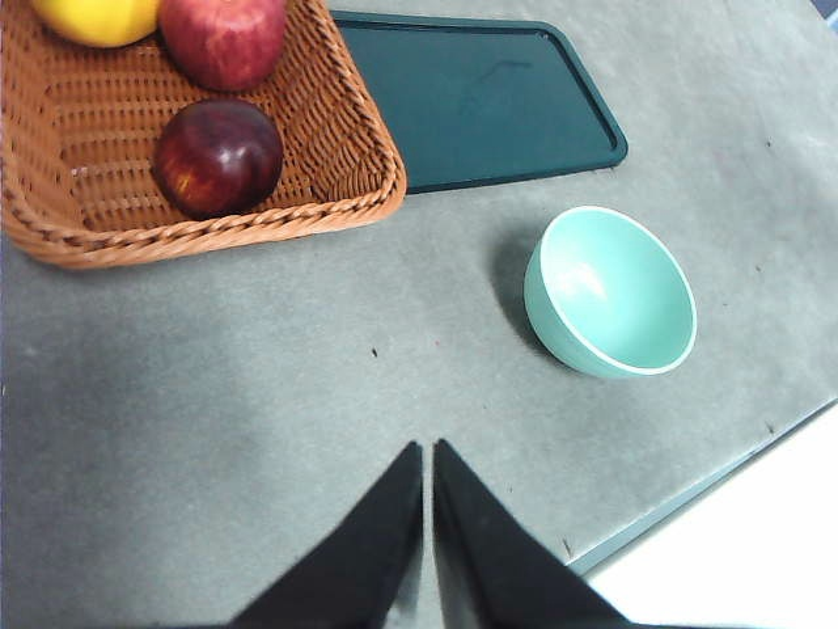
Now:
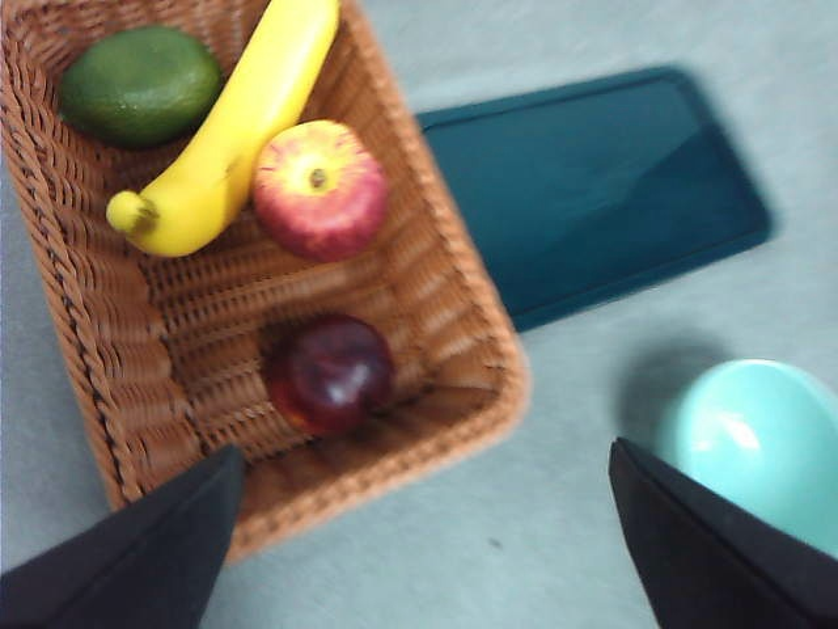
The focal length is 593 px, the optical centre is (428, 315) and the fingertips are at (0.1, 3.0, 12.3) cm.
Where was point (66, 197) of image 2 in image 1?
out of view
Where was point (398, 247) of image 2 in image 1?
[297, 85]
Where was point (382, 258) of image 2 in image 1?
[282, 101]
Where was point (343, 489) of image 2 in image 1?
[226, 225]
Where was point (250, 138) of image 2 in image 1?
out of view
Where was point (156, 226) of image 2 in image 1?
out of view
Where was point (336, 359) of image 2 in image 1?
[228, 121]
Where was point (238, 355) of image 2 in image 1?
[131, 153]
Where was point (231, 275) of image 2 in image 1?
[131, 92]
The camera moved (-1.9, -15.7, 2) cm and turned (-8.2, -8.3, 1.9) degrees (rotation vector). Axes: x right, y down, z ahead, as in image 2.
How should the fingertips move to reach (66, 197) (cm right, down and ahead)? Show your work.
In image 1: out of view, so can't triangulate
Estimated depth ≈ 28.7 cm
Right of the camera = (x - centre x) * depth / focal length = (66 - 428) * 28.7 / 593 = -17.5 cm
Down from the camera = (y - centre y) * depth / focal length = (197 - 315) * 28.7 / 593 = -5.7 cm
From the fingertips = (right, down, depth) - fingertips = (-17.5, -5.7, 28.7) - (0.1, 3.0, 12.3) = (-17.6, -8.7, 16.4) cm
If I closed now, would that point be between the fingertips? no
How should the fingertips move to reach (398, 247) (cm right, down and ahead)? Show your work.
In image 1: (297, 85)
Lens distortion: small
With the camera's turn undone = (297, 85) rotated by (8.2, 8.3, -1.9) degrees = (370, -9)
Shift in y = -9 - 247 = -256 px
Pixels from centre = -9 - 315 = -324 px
Depth = (focal length * move down - pixels from centre * move ahead) / shift = (593 * (-15.7) - (-324) * 2) / (-256) = (-9310.1 - (-648)) / (-256) = -8662.1 / (-256) = 33.8 cm
Right of the camera = (x - centre x) * depth / focal length = (398 - 428) * 33.8 / 593 = -1.7 cm
Down from the camera = (y - centre y) * depth / focal length = (247 - 315) * 33.8 / 593 = -3.9 cm
From the fingertips = (right, down, depth) - fingertips = (-1.7, -3.9, 33.8) - (0.1, 3.0, 12.3) = (-1.8, -6.9, 21.5) cm
If I closed now, would that point be between the fingertips? no
